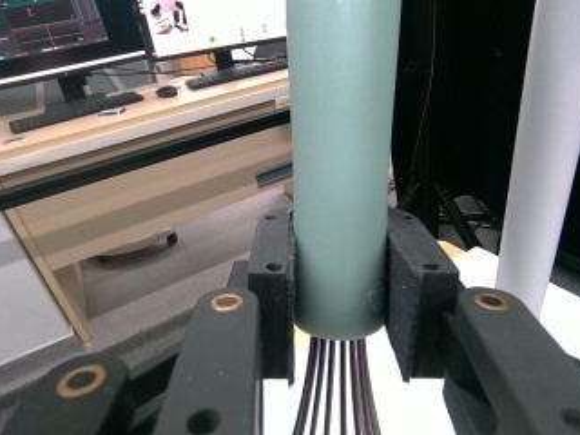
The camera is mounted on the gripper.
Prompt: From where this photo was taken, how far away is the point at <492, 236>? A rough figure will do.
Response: About 163 cm

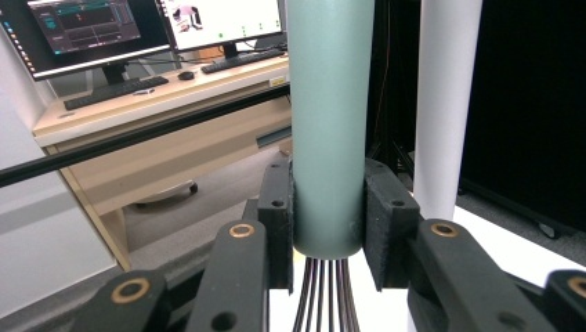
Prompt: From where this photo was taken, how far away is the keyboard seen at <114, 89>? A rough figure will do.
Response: About 134 cm

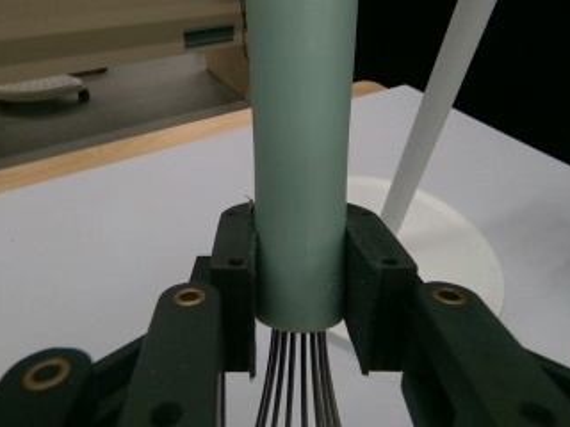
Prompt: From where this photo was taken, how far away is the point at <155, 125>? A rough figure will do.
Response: About 159 cm

